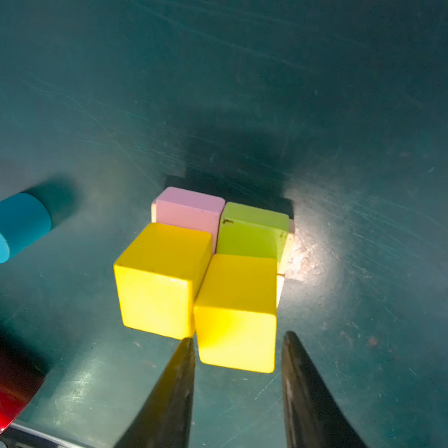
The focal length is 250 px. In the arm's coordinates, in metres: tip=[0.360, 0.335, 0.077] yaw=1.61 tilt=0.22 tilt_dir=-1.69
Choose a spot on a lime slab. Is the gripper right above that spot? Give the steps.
Lime slab: pixel (252, 232)
Spot straight below the gripper: (229, 346)
Offset right in the image ≈ 0.003 m
Offset up in the image ≈ 0.030 m
Image right, in the arm's axes = (cos(yaw), sin(yaw)) = (cos(1.61), sin(1.61)) = (-0.039, 0.999)
Image up, in the arm's axes = (-sin(yaw), cos(yaw)) = (-0.999, -0.039)
Move = offset right · image right + offset up · image up = 0.003 · (-0.039, 0.999) + 0.030 · (-0.999, -0.039) = (-0.030, 0.002) m
New position = tip + move = (0.360, 0.335) + (-0.030, 0.002) = (0.330, 0.337) m
Distance to move = √((-0.030)² + 0.002²) = 0.030 m
Lined up (within 0.02 m)? 0.030 ≥ 0.02, so no
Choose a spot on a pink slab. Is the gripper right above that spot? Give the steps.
Pink slab: pixel (190, 209)
Spot straight below the gripper: (229, 346)
Offset right in the image ≈ -0.024 m
Offset up in the image ≈ 0.038 m
Image right, in the arm's axes = (cos(yaw), sin(yaw)) = (cos(1.61), sin(1.61)) = (-0.039, 0.999)
Image up, in the arm's axes = (-sin(yaw), cos(yaw)) = (-0.999, -0.039)
Move = offset right · image right + offset up · image up = -0.024 · (-0.039, 0.999) + 0.038 · (-0.999, -0.039) = (-0.037, -0.025) m
New position = tip + move = (0.360, 0.335) + (-0.037, -0.025) = (0.323, 0.310) m
Distance to move = √((-0.037)² + (-0.025)²) = 0.045 m
Lined up (within 0.02 m)? 0.045 ≥ 0.02, so no
